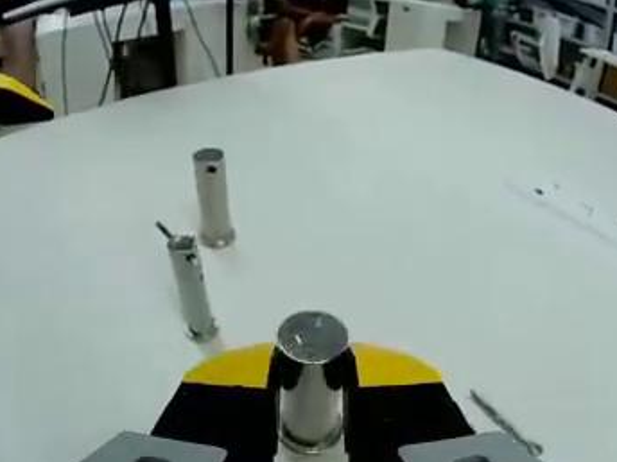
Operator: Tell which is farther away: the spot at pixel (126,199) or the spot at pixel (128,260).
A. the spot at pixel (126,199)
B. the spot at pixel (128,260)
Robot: A.
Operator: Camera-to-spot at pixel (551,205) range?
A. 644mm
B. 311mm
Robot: B.
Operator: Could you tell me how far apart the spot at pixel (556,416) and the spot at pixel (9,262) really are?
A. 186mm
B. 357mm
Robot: B.
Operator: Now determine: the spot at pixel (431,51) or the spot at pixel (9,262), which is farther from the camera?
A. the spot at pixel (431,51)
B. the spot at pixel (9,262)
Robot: A.
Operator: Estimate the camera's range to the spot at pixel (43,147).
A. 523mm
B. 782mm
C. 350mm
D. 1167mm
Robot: C.
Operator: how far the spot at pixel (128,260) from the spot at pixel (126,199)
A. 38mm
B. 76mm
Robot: B.
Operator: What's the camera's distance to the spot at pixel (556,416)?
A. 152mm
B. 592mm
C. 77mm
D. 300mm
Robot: A.
